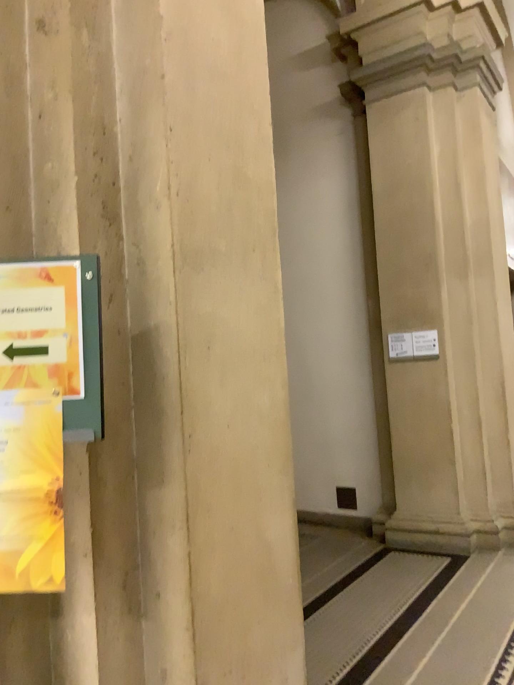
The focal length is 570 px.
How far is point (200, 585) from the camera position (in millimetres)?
1495

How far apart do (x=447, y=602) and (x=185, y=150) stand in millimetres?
3290

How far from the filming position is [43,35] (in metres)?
1.56

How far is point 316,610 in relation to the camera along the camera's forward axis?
362cm

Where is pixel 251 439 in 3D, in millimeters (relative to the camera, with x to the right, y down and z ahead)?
(-19, 298, 1736)

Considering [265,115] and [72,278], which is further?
[265,115]

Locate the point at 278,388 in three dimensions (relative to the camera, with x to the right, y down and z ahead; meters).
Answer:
(0.07, 0.16, 1.88)

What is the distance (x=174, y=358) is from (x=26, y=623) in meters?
0.77

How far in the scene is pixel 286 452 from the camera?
6.15ft

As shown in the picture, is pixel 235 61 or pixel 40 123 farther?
pixel 235 61

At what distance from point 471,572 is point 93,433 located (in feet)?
12.2

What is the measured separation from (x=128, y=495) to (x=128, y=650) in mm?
397

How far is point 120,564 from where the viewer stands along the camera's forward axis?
150cm

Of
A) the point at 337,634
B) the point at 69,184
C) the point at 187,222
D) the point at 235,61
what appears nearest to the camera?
the point at 69,184

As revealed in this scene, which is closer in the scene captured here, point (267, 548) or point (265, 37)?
point (267, 548)

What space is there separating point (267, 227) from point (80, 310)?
2.82 ft

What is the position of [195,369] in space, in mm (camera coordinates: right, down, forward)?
(-169, 78, 1547)

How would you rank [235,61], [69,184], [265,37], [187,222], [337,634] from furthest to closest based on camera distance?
[337,634], [265,37], [235,61], [187,222], [69,184]

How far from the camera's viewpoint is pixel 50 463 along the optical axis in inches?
47.7

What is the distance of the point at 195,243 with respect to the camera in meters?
1.60

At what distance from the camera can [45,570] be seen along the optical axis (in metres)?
1.18

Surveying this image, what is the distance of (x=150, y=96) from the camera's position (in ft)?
5.07

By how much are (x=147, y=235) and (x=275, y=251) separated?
51 cm
